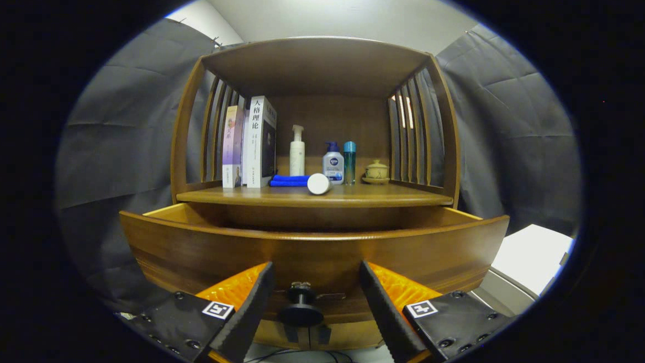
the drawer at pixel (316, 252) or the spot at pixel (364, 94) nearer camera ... drawer at pixel (316, 252)
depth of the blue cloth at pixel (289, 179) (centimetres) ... 46.0
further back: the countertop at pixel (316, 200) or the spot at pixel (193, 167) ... spot at pixel (193, 167)
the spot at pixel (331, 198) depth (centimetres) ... 27.5
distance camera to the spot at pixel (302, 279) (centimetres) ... 14.2
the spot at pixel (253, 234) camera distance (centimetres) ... 13.9
